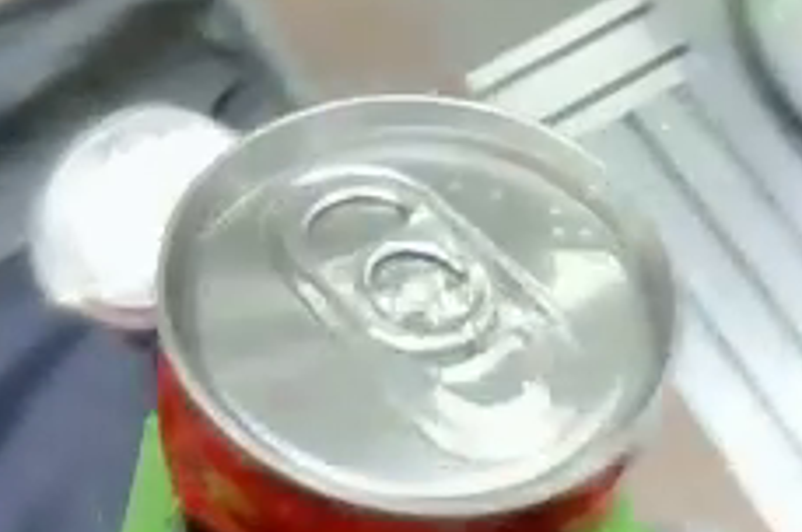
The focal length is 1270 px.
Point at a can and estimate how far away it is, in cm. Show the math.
Position in the image: (415, 295)
Opposite edges: (162, 344), (670, 344)
Apparent size = 670 - 162 = 508 px
Physical size ≈ 4.7 cm
Depth = focal length × physical size / apparent size = 1270 × 4.7 / 508 = 11.8 cm
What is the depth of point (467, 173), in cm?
12.7
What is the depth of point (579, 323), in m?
0.116
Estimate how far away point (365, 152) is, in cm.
12.8
